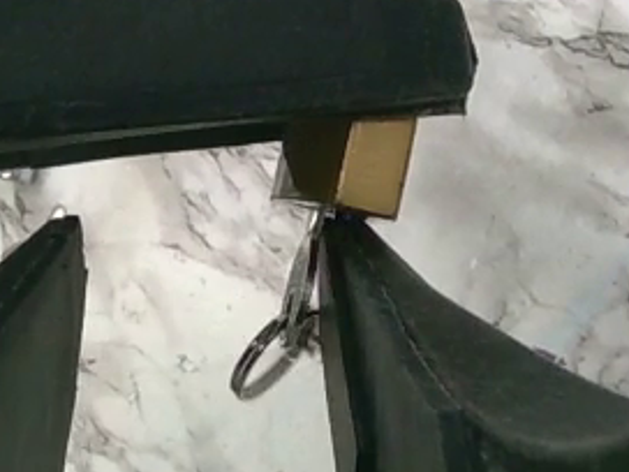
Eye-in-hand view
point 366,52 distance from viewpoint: 0.107 meters
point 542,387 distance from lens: 0.081 meters
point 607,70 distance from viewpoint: 0.310 meters
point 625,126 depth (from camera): 0.304 meters
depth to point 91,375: 0.397 meters
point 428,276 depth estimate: 0.330 meters
